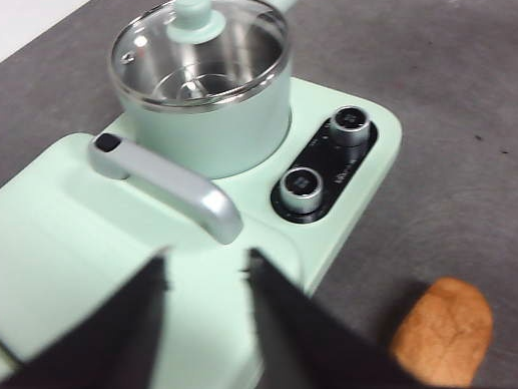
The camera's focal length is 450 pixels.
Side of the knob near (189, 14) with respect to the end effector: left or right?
left
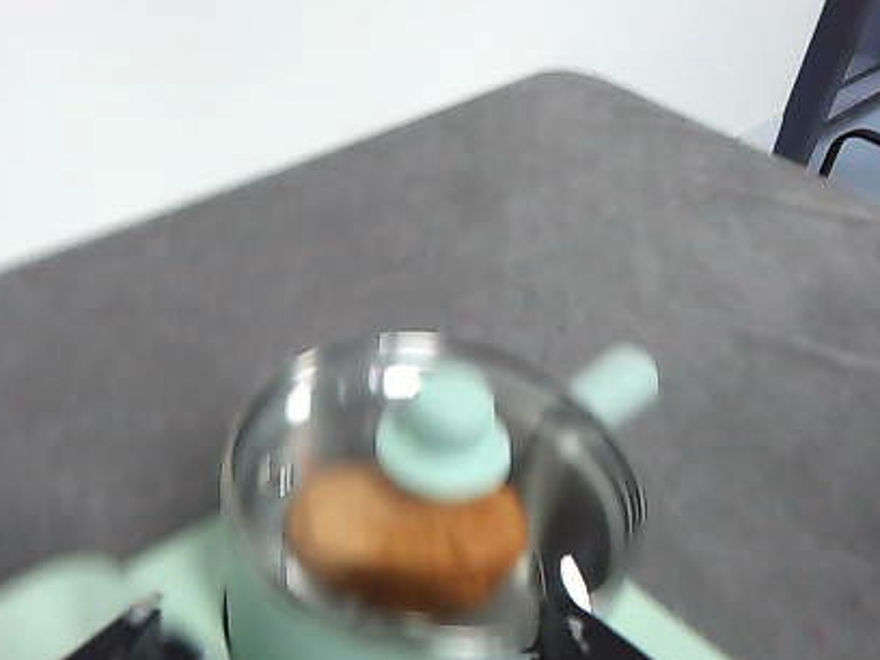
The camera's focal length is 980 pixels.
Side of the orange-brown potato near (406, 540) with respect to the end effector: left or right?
right
